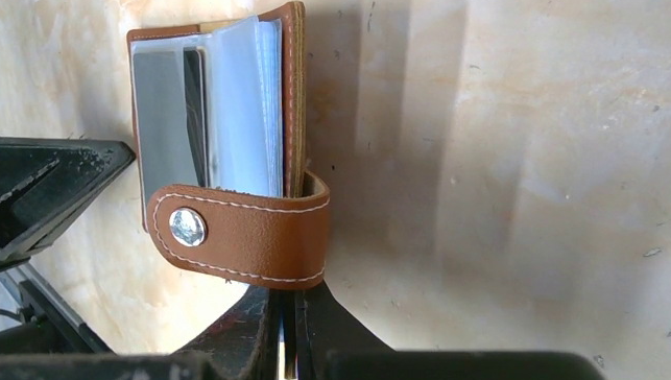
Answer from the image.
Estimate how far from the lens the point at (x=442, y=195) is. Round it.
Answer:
13 cm.
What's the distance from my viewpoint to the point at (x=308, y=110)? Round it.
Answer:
16 cm.
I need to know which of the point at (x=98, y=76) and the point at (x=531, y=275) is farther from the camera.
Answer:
The point at (x=98, y=76).
